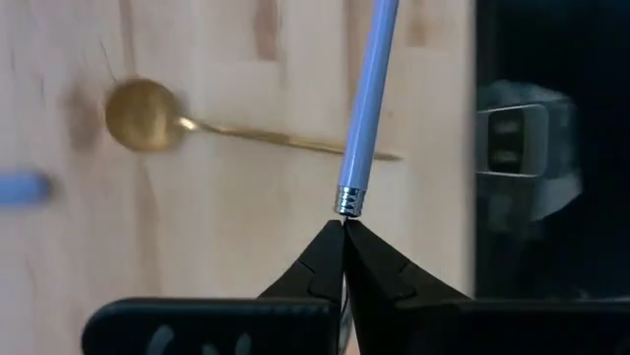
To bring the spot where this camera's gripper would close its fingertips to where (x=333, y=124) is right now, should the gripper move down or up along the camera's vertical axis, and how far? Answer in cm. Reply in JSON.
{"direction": "up", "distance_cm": 5.4}

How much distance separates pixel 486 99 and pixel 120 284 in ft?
0.857

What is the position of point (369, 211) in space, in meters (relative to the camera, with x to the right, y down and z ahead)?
(0.035, 0.021, 0.212)

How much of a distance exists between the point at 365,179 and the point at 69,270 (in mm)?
180

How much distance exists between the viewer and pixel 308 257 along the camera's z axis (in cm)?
7.6

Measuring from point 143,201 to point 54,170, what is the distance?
0.158ft

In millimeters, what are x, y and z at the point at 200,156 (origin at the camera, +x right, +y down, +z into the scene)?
(-69, -14, 187)

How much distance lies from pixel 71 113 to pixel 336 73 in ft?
0.496

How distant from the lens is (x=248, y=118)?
191 millimetres

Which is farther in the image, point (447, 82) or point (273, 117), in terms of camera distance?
point (447, 82)

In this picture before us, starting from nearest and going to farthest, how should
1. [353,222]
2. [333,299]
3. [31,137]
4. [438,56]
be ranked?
[333,299], [353,222], [31,137], [438,56]

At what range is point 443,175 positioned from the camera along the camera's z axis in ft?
0.722

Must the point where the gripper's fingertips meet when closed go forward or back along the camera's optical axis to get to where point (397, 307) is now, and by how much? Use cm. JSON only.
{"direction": "back", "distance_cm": 5.3}

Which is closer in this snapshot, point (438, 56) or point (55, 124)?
point (55, 124)

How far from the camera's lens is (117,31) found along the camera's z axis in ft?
0.566

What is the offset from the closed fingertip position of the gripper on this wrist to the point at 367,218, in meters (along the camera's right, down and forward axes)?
(0.023, 0.006, 0.102)

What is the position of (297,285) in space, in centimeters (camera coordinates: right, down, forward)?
(-0.4, 2.1, 6.3)

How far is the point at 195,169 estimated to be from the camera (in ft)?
0.614

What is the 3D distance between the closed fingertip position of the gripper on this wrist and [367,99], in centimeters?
4.6

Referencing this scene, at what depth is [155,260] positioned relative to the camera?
187 millimetres

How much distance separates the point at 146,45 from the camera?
176mm

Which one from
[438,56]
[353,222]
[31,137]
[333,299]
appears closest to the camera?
[333,299]

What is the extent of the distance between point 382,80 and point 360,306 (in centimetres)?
7.1

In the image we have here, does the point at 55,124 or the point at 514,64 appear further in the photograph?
the point at 514,64

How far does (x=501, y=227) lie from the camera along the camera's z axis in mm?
227

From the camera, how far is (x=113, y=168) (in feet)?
0.585
